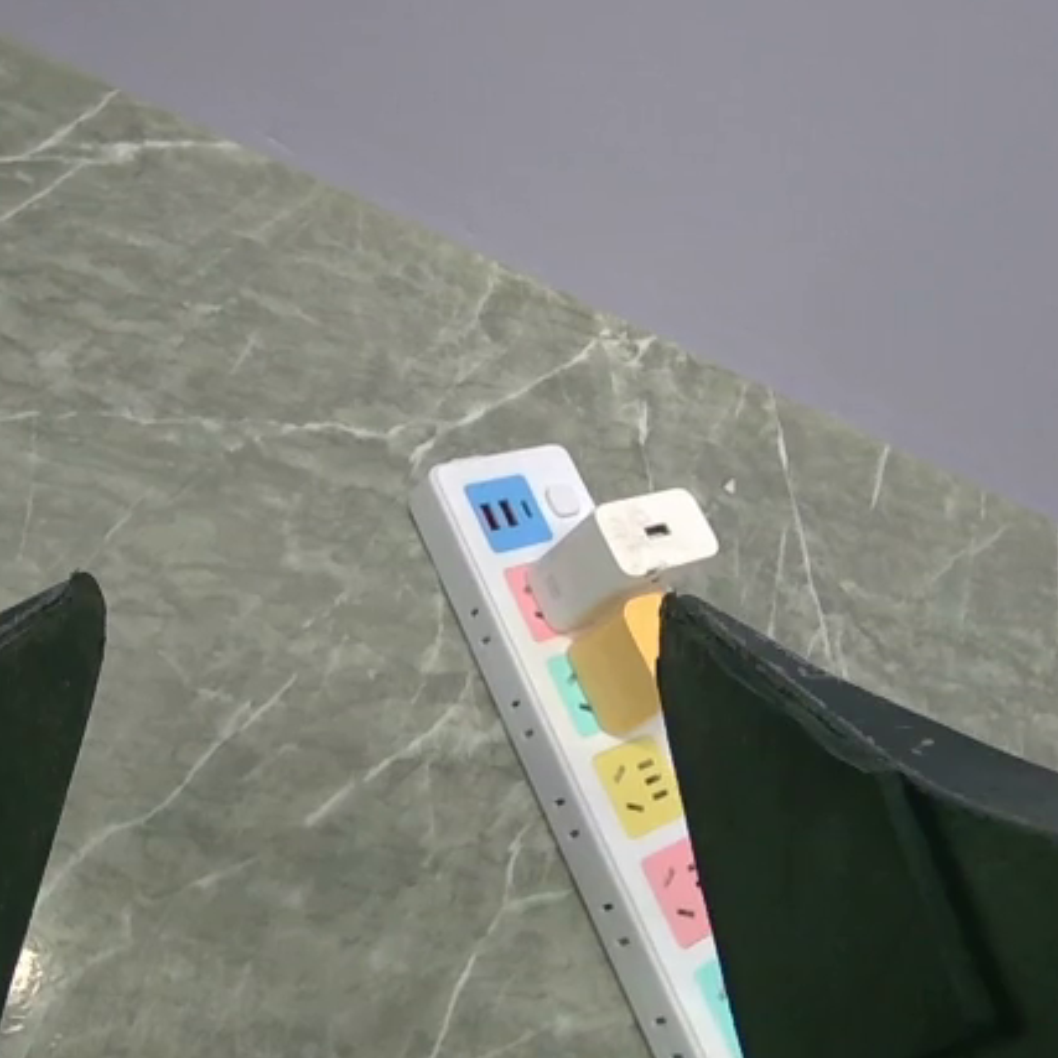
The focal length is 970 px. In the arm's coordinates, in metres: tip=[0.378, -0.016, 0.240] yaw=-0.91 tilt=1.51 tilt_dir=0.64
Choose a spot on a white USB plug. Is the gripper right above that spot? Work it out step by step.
White USB plug: at (620, 556)
Where the gripper would land: (127, 912)
Offset right in the picture ≈ 0.146 m
Offset up in the picture ≈ 0.124 m
Picture right, in the arm's axes = (cos(yaw), sin(yaw)) = (cos(-0.91), sin(-0.91)) = (0.614, -0.790)
Picture up, in the arm's axes = (-sin(yaw), cos(yaw)) = (0.790, 0.614)
Move = offset right · picture right + offset up · picture up = 0.146 · (0.614, -0.790) + 0.124 · (0.790, 0.614) = (0.188, -0.039) m
Target = tip + move = (0.378, -0.016) + (0.188, -0.039) = (0.566, -0.055) m
Distance to move = √(0.188² + (-0.039)²) = 0.192 m
Lined up (within 0.02 m)? 0.192 ≥ 0.02, so no
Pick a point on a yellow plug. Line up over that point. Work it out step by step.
Yellow plug: at (613, 655)
Where the gripper would land: (127, 912)
Offset right in the picture ≈ 0.159 m
Offset up in the picture ≈ 0.100 m
Picture right, in the arm's axes = (cos(yaw), sin(yaw)) = (cos(-0.91), sin(-0.91)) = (0.614, -0.790)
Picture up, in the arm's axes = (-sin(yaw), cos(yaw)) = (0.790, 0.614)
Move = offset right · picture right + offset up · picture up = 0.159 · (0.614, -0.790) + 0.100 · (0.790, 0.614) = (0.177, -0.064) m
Target = tip + move = (0.378, -0.016) + (0.177, -0.064) = (0.555, -0.080) m
Distance to move = √(0.177² + (-0.064)²) = 0.188 m
Lined up before the move (within 0.02 m)? 0.188 ≥ 0.02, so no
